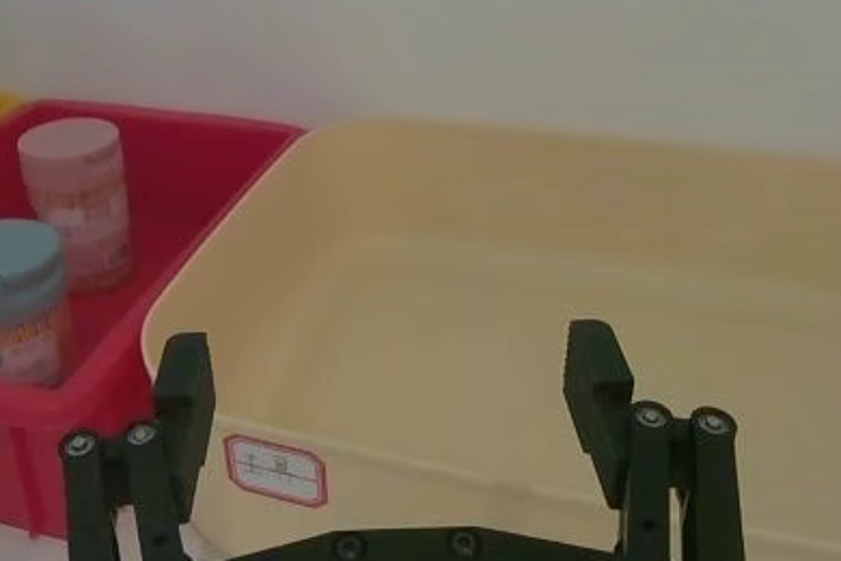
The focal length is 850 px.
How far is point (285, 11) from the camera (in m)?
0.46
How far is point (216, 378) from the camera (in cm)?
34.9
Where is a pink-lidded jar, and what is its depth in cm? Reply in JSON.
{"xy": [72, 156], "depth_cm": 40.4}
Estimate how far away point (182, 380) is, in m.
0.16
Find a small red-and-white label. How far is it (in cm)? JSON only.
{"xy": [277, 471], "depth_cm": 24.8}
